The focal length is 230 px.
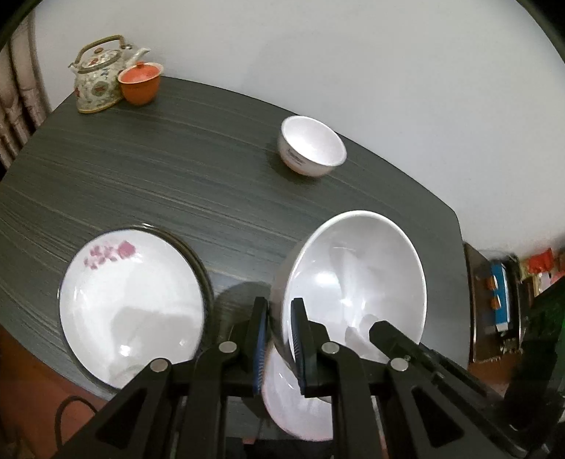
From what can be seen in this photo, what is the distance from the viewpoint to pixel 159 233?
230 mm

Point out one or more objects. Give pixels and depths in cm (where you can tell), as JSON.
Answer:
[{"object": "flowered teapot", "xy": [98, 75]}, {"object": "dark wood-grain table", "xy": [172, 173], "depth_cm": 28.3}, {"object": "pinkish-white dish", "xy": [292, 404]}, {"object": "lidded orange cup", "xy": [140, 82], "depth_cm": 26.5}, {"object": "small white bowl", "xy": [313, 146], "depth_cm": 36.4}, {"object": "large white bowl", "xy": [355, 268], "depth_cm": 15.8}]

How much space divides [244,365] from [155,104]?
45.0 centimetres

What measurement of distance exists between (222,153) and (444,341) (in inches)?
20.83

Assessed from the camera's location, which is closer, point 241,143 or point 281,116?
point 241,143

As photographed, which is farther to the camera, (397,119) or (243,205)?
(397,119)

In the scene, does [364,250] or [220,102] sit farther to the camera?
[220,102]

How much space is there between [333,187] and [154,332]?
33.7 centimetres

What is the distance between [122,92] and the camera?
300 mm

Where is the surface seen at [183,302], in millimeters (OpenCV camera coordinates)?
(-99, 71, 201)

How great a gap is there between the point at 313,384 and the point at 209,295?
0.187 m

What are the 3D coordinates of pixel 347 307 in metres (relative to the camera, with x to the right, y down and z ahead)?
(0.049, 0.058, 0.158)

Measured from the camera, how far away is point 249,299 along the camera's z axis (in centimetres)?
24.6

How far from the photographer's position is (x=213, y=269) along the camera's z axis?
9.76 inches

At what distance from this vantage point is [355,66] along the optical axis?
0.326m

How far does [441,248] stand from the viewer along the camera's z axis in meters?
0.429

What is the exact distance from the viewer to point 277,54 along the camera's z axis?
0.335m

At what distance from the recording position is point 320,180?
370mm
